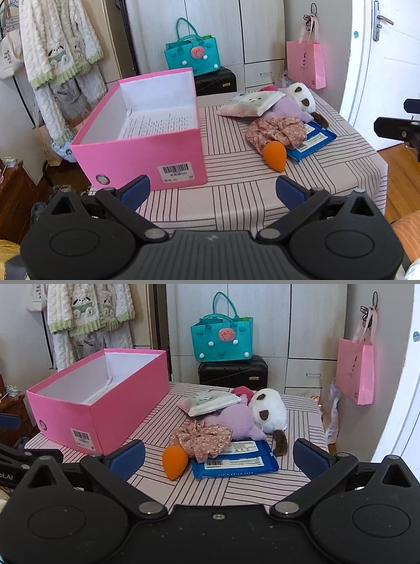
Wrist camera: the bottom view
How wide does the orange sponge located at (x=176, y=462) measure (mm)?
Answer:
38 mm.
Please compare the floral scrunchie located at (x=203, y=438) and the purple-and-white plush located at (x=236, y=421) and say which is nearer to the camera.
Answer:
The floral scrunchie.
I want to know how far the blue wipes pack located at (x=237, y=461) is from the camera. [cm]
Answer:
34.1 cm.
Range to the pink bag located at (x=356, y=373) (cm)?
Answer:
88.1 cm.
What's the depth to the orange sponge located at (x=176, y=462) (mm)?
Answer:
319 mm.
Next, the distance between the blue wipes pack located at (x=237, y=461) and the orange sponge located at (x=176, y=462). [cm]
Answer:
9.4 cm.
